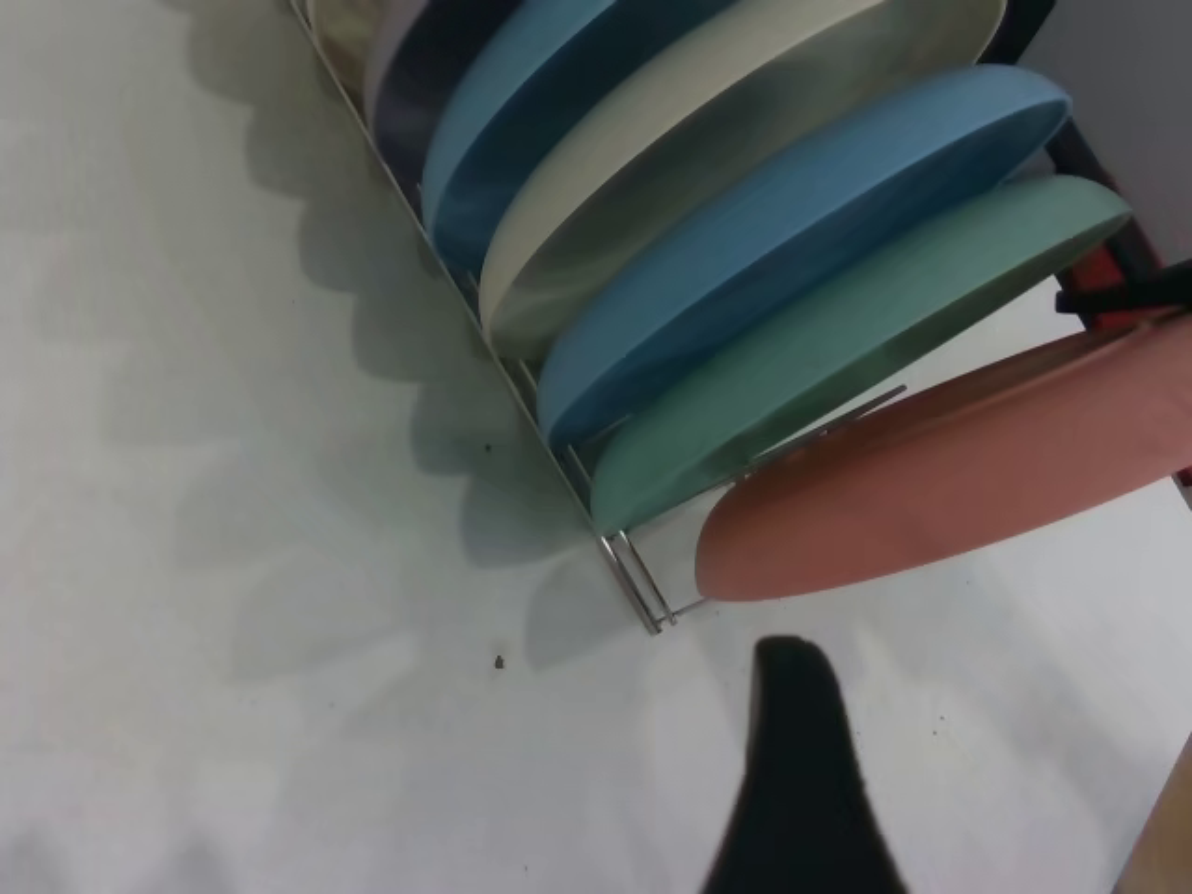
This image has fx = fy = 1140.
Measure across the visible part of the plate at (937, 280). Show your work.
Actual size ≈ 16.8 cm
Edge pixels: (590, 499), (1091, 183)
Apparent size = √((1091 - 590)² + (499 - 183)²) = 592 px
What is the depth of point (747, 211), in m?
0.293
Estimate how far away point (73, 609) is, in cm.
31.1
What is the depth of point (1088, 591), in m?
0.634
